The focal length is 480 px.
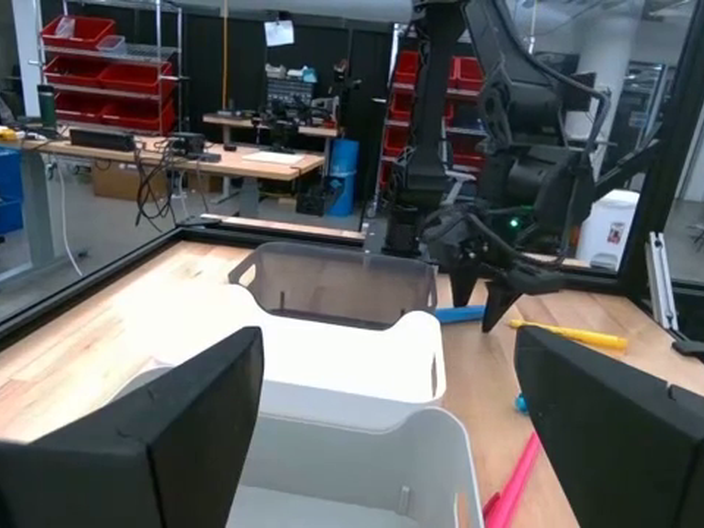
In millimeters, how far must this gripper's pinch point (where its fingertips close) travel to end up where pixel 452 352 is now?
425

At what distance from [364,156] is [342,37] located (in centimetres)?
112.9

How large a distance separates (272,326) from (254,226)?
18.23 inches

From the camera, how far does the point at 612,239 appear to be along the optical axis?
12.325ft

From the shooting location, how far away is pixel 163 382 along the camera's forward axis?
0.076 m

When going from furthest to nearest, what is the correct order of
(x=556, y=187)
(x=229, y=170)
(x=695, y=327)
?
(x=229, y=170)
(x=695, y=327)
(x=556, y=187)

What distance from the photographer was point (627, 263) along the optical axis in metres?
0.741

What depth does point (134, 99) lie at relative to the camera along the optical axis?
4562 mm

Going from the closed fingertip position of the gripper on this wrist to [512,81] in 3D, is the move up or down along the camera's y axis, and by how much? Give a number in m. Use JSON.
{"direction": "up", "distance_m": 0.210}

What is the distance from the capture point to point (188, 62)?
15.447ft

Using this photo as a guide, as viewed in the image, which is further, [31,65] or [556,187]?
[31,65]

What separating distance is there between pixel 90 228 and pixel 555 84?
3.556 m

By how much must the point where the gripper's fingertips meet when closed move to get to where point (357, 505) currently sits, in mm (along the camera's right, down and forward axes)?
(-7, 133, 189)

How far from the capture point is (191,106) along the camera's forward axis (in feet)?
15.823

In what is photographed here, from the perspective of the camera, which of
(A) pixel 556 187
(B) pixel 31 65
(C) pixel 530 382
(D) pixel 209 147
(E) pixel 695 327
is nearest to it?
(C) pixel 530 382

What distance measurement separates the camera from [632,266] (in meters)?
0.732

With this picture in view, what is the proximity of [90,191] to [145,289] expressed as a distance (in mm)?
4429

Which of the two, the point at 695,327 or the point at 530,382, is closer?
the point at 530,382

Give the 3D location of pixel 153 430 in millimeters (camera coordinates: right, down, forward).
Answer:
(-26, 21, 61)

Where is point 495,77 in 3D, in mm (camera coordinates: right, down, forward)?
(153, -200, 507)

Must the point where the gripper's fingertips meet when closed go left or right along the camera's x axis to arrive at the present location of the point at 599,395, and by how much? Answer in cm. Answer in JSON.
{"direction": "right", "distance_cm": 3.0}

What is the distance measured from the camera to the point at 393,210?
0.730 m

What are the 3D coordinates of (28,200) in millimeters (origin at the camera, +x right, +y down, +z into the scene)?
(-1736, -342, 2528)

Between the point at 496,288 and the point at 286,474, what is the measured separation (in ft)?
1.066

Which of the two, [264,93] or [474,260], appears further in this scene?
[264,93]

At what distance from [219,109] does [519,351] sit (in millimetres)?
5154

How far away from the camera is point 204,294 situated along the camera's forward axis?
1.945 ft
